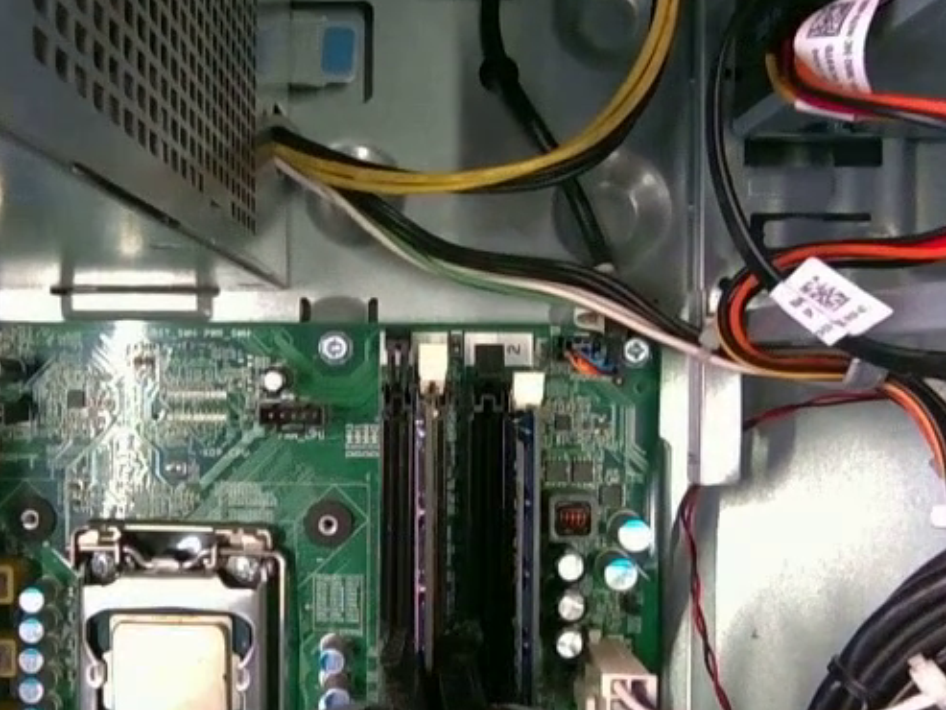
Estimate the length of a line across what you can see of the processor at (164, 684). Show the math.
Real size ≈ 3.1 cm
Edge pixels: (104, 684), (229, 684)
Size in the image = 229 − 104 = 125 px
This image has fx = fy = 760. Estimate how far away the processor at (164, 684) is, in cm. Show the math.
Depth = focal length × real size ÷ size in the image = 760 × 3.1 ÷ 125 = 18.8 cm
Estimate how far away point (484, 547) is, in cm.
17.2
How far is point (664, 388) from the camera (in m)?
0.19
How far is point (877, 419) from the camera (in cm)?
19.5
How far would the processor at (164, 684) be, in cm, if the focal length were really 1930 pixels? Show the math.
Depth = focal length × real size ÷ size in the image = 1930 × 3.1 ÷ 125 = 47.9 cm
